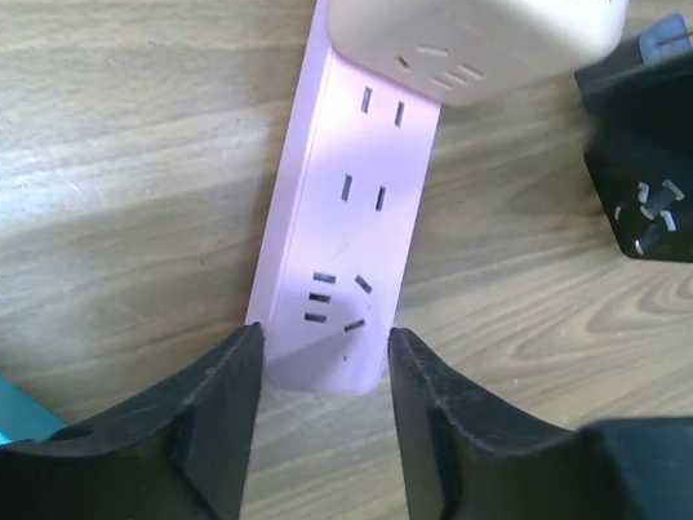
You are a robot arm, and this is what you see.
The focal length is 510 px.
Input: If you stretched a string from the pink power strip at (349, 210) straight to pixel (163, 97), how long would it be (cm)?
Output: 7.0 centimetres.
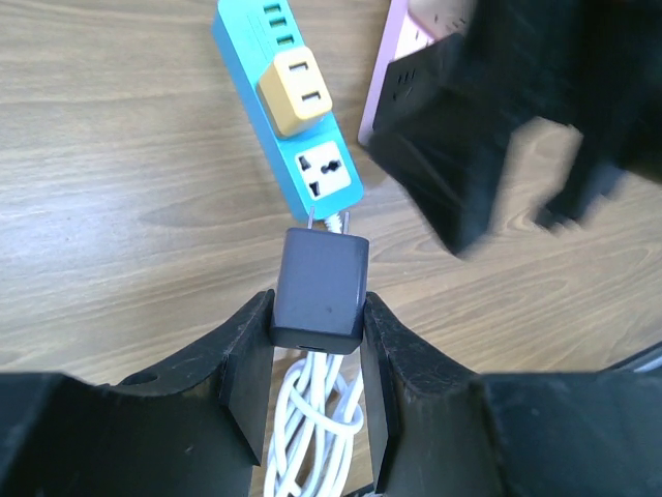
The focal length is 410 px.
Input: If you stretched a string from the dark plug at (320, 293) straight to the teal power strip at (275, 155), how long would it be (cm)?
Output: 17.6 centimetres.
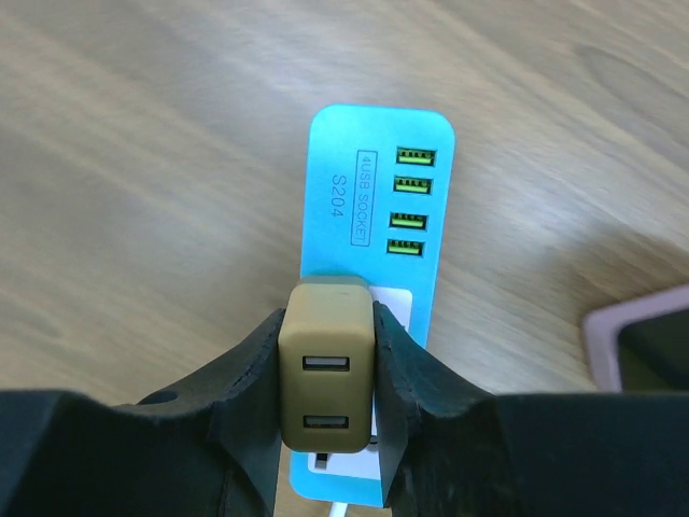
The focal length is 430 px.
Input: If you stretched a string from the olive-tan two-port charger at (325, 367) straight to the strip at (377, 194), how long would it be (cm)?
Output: 6.2 centimetres.
